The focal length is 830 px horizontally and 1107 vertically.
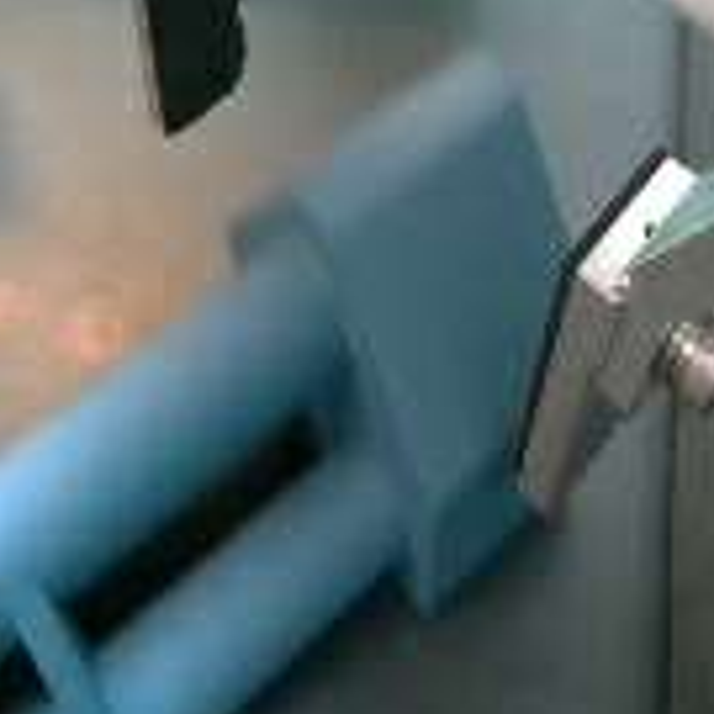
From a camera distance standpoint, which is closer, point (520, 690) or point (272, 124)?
point (520, 690)

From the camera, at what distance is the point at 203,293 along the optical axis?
198 mm

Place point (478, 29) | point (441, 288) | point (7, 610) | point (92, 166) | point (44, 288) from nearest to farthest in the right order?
point (7, 610)
point (441, 288)
point (44, 288)
point (92, 166)
point (478, 29)

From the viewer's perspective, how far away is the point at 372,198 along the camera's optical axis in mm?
128

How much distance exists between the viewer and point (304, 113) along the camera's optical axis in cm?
23.1

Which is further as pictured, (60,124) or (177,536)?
(60,124)

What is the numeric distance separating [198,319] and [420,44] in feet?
0.466

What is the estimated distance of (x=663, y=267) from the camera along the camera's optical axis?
106 millimetres

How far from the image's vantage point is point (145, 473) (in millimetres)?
119

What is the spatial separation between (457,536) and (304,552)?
2.7cm

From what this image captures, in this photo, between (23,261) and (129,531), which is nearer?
(129,531)

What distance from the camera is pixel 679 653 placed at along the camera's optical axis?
146mm

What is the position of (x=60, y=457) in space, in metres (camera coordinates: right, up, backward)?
(-0.042, -0.011, -0.116)

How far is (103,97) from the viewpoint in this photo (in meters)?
0.233

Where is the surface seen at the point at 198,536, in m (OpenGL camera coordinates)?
(-0.032, -0.028, -0.166)

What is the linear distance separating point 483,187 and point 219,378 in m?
0.048

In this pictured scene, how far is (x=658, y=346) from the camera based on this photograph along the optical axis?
11.2 centimetres

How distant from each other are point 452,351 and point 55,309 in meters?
0.107

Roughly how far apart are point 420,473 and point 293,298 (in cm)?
2.9

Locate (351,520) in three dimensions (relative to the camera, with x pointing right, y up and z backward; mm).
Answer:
(-1, -21, -143)

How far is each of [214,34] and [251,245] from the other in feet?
0.122

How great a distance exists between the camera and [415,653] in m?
0.155

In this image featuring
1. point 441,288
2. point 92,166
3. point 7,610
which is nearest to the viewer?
point 7,610
